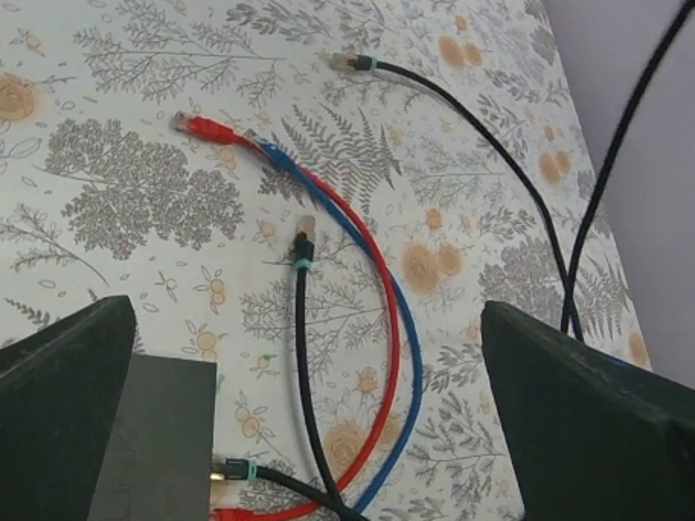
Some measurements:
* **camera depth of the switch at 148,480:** 0.302 m
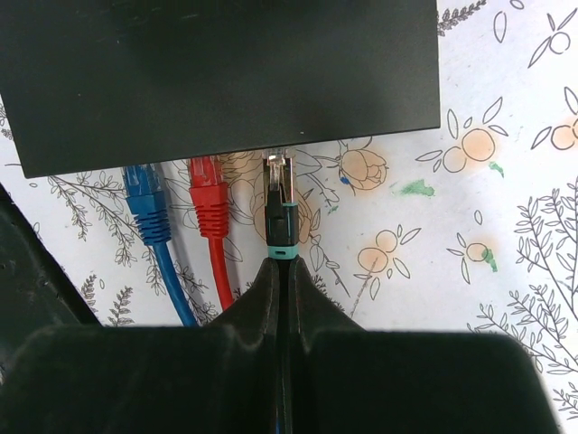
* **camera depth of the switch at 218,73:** 0.115 m
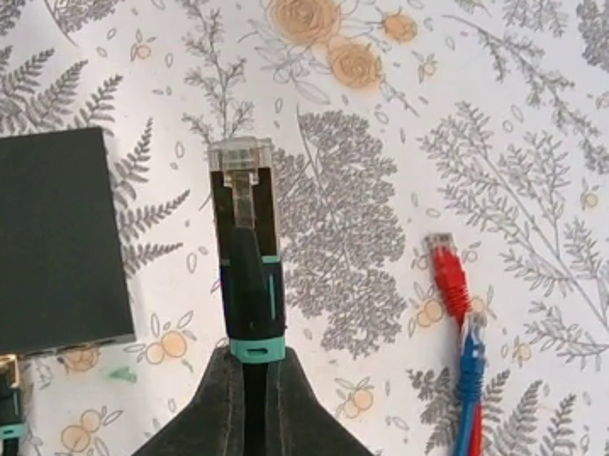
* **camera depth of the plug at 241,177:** 0.123 m
